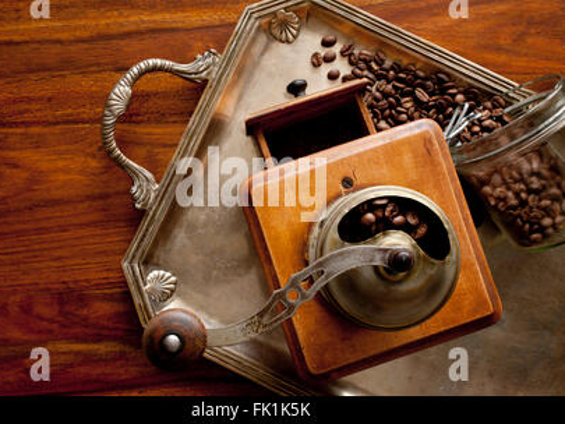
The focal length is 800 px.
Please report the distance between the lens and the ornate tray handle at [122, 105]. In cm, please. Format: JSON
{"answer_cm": 59.6}
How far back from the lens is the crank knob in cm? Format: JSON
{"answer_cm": 47.1}
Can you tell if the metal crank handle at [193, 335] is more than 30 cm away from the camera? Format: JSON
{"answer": true}
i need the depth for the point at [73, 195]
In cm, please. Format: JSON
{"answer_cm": 65.5}
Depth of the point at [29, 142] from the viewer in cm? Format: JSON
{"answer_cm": 66.1}
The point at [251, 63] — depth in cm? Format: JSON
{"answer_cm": 63.1}
